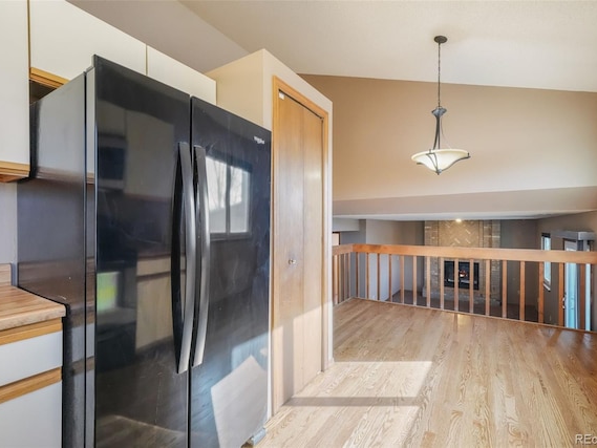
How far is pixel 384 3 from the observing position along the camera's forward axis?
2259 millimetres

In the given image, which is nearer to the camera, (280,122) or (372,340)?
(280,122)

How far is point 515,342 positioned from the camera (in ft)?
9.34

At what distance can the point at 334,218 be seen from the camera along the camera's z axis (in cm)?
614

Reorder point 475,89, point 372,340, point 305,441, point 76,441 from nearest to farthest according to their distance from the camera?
point 76,441
point 305,441
point 372,340
point 475,89

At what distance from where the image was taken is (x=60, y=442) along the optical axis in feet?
3.47

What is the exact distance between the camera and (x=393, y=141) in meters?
4.38

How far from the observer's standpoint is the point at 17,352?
959mm

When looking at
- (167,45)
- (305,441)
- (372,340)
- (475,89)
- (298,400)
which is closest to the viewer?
(305,441)

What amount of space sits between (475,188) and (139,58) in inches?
151

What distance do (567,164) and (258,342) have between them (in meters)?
3.79

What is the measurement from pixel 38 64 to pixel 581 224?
5.46 metres

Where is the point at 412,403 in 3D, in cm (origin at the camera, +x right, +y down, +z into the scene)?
(74, 116, 196)

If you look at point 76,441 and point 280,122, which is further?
point 280,122

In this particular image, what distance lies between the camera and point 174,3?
2.42 metres

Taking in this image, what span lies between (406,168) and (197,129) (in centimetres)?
370

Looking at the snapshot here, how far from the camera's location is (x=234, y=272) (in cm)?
143

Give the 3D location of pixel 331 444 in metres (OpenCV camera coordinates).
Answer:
(0.17, 1.17, 1.63)

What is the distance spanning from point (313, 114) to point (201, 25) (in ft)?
4.50

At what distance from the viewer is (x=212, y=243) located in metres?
1.30

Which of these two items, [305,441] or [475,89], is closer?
[305,441]

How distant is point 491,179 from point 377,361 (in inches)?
106

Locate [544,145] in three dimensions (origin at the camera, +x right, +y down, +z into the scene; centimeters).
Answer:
(278, -89, 340)
